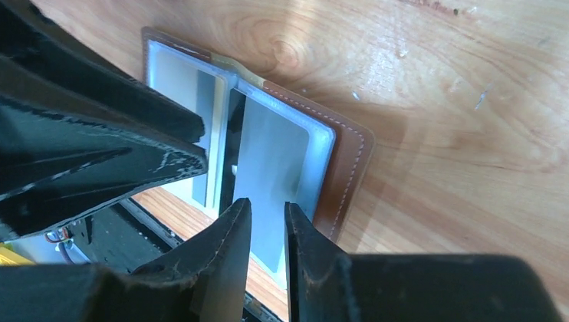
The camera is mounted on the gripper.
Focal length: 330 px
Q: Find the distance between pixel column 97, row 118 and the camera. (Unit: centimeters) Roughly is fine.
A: 12
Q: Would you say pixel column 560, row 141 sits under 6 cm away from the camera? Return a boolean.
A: false
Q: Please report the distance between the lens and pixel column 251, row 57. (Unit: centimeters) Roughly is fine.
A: 16
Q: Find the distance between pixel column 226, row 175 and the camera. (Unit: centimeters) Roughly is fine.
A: 18
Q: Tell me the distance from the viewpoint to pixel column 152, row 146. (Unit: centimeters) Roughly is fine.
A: 14
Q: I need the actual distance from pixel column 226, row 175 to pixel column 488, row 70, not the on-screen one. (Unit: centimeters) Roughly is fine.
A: 13
